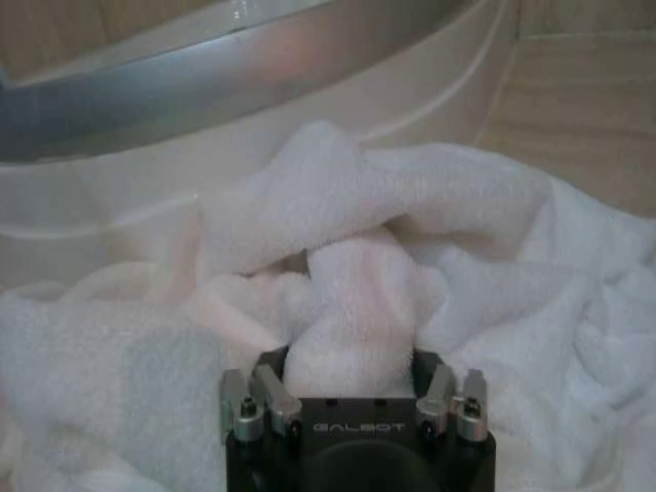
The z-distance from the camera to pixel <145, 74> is 17.6 cm.
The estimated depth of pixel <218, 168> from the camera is 19.8 cm.
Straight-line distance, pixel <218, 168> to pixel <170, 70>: 4.5 cm.
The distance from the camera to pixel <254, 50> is 17.6 cm.
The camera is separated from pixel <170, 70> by 17.5 cm.
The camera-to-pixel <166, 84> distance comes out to 17.7 cm.
